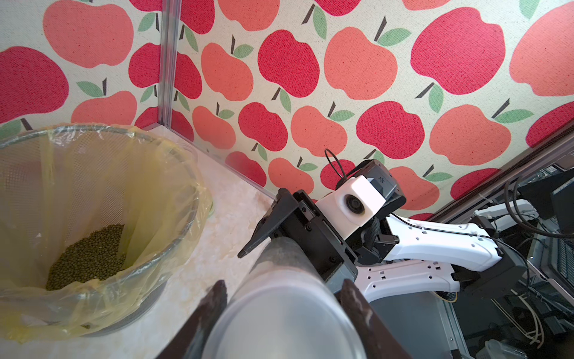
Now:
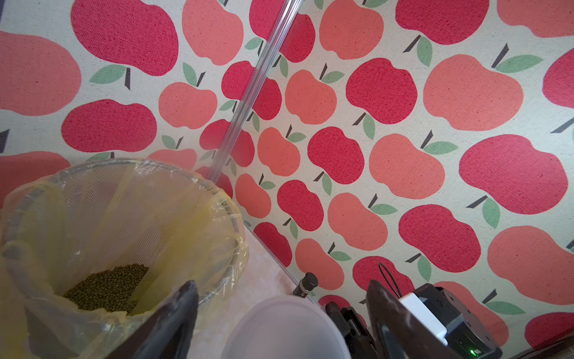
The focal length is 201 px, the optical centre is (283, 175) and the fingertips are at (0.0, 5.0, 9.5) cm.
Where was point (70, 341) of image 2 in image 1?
[50, 316]
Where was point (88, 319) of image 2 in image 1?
[59, 297]
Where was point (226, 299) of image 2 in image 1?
[198, 236]
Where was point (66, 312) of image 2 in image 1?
[33, 298]
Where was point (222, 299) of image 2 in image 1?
[192, 239]
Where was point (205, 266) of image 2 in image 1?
[171, 215]
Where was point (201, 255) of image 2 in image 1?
[165, 205]
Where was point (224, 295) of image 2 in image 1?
[193, 236]
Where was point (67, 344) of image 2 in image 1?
[48, 319]
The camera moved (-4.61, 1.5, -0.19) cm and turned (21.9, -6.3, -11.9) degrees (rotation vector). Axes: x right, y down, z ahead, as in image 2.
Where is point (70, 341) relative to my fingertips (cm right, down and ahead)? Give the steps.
Same point in image 1: (50, 316)
Lens distortion: small, but non-square pixels can throw off triangulation
Depth ≈ 14.7 cm
Right of the camera ≈ -15.6 cm
Down from the camera ≈ 11.4 cm
Offset = (right, down, depth) − fingertips = (-15.6, 11.4, 14.7) − (0.0, 5.0, 9.5) = (-15.6, 6.4, 5.2) cm
Would the fingertips close on that exact spot? no
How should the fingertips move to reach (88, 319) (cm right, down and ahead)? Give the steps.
Same point in image 1: (59, 297)
Lens distortion: small, but non-square pixels can throw off triangulation
Depth ≈ 15.3 cm
Right of the camera ≈ -14.9 cm
Down from the camera ≈ 10.3 cm
Offset = (right, down, depth) − fingertips = (-14.9, 10.3, 15.3) − (0.0, 5.0, 9.5) = (-14.9, 5.3, 5.8) cm
Would the fingertips close on that exact spot? no
